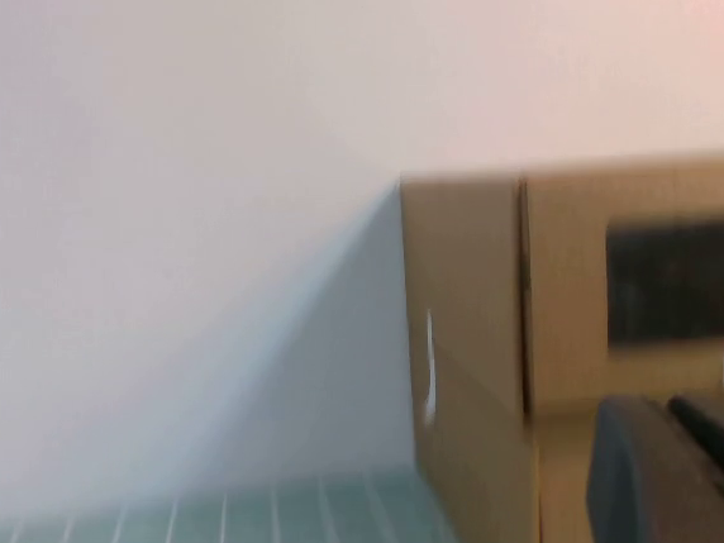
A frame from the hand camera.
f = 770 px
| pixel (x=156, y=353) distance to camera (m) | 0.756 |
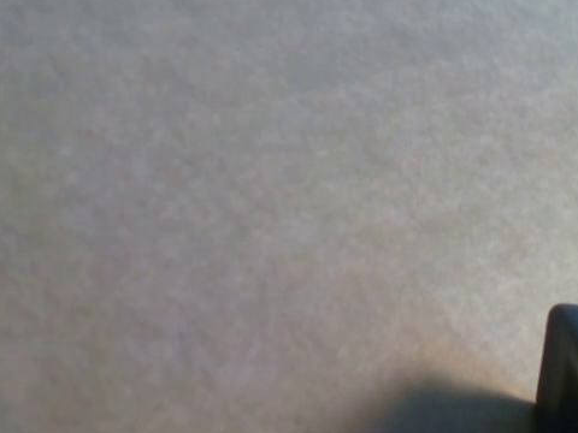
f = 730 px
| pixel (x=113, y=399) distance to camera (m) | 0.107 |
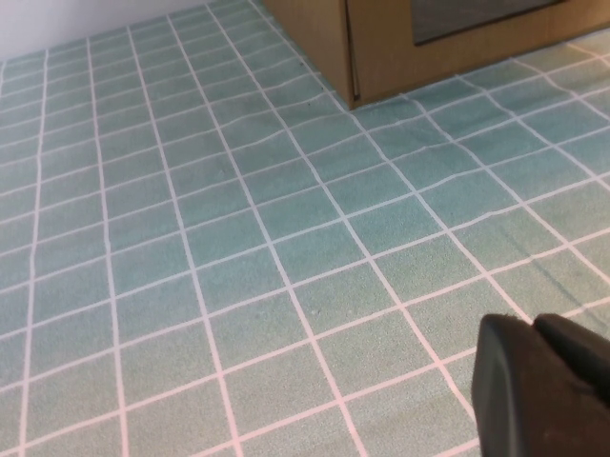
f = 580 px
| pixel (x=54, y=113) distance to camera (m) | 0.549 |
